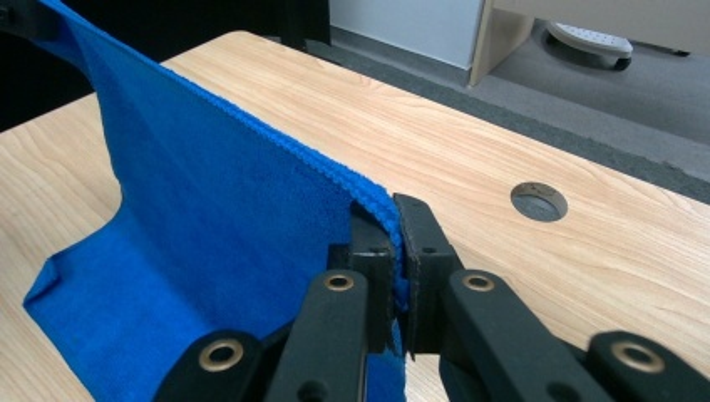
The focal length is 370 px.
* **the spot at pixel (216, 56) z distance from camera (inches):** 21.9
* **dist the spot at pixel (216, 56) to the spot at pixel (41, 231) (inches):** 13.5
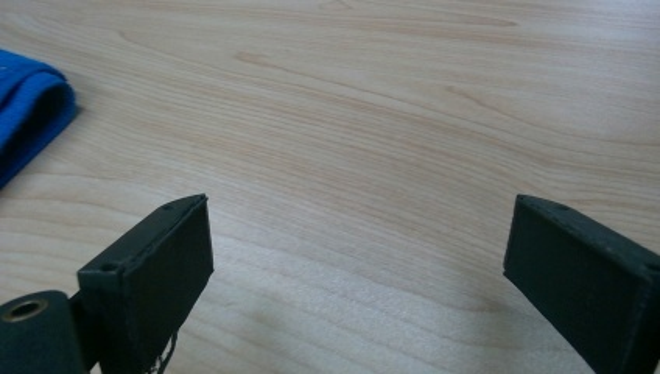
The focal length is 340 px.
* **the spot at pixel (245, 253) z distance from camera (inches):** 5.0
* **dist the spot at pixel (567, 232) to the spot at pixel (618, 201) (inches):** 3.0
